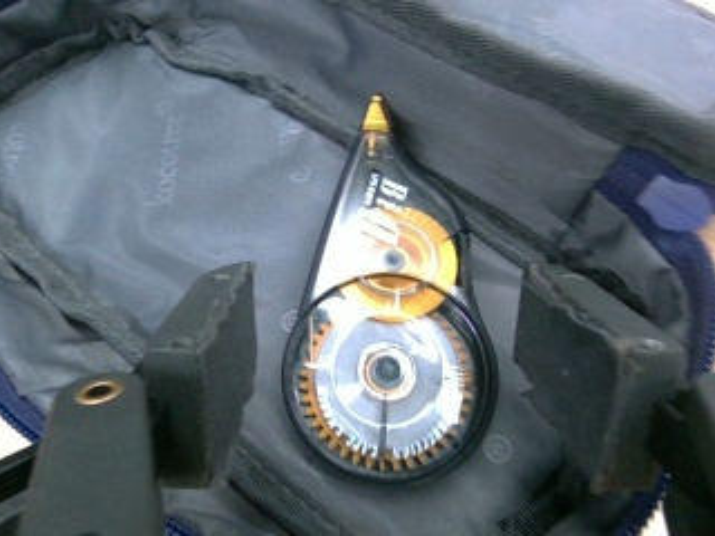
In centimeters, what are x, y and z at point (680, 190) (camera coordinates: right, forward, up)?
(6.7, 10.1, 1.6)

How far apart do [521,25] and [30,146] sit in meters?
0.153

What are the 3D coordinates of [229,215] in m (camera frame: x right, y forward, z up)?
(-0.039, 0.147, 0.016)

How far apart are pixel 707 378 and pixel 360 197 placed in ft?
0.273

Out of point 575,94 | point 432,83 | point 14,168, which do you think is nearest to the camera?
point 575,94

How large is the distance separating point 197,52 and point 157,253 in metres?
0.080

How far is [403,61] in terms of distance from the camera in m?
0.129

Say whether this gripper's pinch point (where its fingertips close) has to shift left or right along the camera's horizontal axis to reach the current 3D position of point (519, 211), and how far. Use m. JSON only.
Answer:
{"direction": "right", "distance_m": 0.037}

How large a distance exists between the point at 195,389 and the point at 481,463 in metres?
0.076

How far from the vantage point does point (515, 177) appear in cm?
12.8

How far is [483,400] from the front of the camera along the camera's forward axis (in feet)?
0.357

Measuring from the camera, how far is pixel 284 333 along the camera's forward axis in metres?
0.130

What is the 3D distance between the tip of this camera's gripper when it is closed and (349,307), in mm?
10

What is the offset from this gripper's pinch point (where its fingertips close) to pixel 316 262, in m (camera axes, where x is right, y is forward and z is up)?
(-0.017, 0.010, 0.008)

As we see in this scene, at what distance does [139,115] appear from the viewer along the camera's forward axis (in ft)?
0.544

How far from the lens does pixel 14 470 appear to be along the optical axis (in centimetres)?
6.1

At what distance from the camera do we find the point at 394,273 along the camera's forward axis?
118mm

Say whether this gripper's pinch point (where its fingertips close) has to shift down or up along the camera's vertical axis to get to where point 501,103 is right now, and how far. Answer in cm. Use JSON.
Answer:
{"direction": "up", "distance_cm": 4.6}

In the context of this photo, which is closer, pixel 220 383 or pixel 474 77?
pixel 220 383

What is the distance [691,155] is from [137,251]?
0.457ft

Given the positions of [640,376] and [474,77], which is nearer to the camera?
[640,376]

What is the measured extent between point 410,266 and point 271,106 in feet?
0.266

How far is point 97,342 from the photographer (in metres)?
0.130

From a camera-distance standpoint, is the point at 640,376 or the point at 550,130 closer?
the point at 640,376

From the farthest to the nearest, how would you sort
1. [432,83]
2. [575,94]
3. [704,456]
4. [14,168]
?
[14,168] > [432,83] > [575,94] > [704,456]

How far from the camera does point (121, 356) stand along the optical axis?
0.424ft

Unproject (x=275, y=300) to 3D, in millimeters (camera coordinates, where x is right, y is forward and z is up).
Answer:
(-23, 134, -9)
